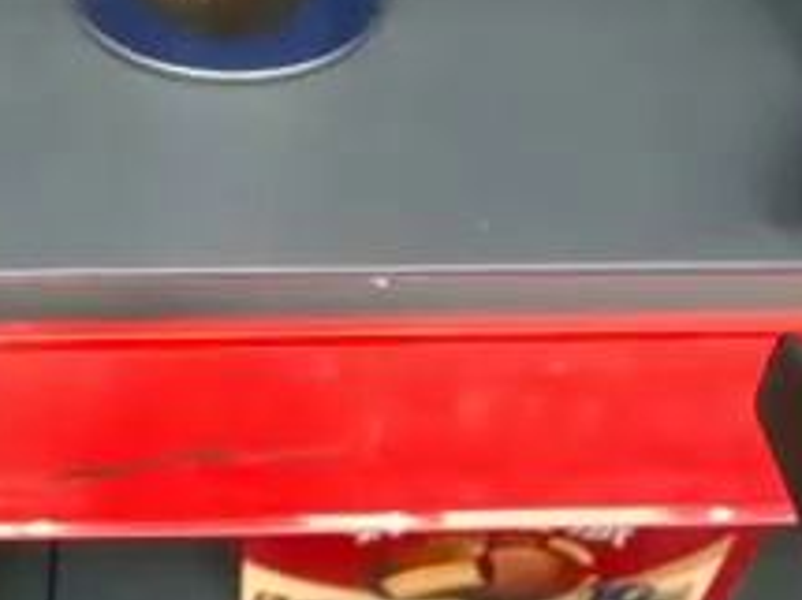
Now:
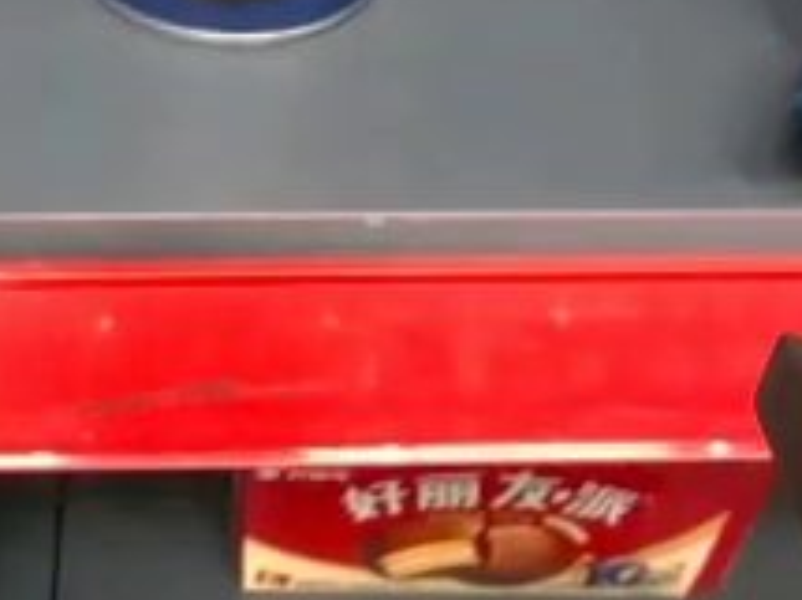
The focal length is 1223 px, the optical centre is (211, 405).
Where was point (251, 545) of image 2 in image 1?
[250, 568]
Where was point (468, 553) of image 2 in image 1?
[471, 574]
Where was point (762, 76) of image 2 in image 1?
[787, 117]
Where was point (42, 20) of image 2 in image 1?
[27, 57]
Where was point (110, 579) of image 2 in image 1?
out of view
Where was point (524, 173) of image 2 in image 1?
[536, 223]
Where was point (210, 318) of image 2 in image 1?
[205, 381]
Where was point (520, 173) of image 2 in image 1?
[532, 223]
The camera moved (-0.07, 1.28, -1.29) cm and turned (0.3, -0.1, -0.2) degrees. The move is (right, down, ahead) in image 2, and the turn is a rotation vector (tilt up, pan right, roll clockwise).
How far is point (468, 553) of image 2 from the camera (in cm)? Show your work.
Match in image 1: (471, 574)
Lens distortion: small
With the camera's turn undone = (471, 574) rotated by (-0.3, 0.1, 0.2) degrees = (473, 582)
Shift in y = 582 − 553 = 29 px
Pixels from centre = 582 − 405 = 177 px
Depth = (focal length × move down − pixels from centre × move ahead) / shift = (1223 × 1.28 − 177 × (-1.29)) / 29 = (1565.44 − (-228.33)) / 29 = 1793.77 / 29 = 61.9 cm
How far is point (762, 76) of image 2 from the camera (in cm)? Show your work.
Match in image 1: (787, 117)
Lens distortion: small
With the camera's turn undone = (787, 117) rotated by (-0.3, 0.1, 0.2) degrees = (790, 126)
Shift in y = 126 − 76 = 50 px
Pixels from centre = 126 − 405 = -279 px
Depth = (focal length × move down − pixels from centre × move ahead) / shift = (1223 × 1.28 − (-279) × (-1.29)) / 50 = (1565.44 − 359.91) / 50 = 1205.53 / 50 = 24.1 cm
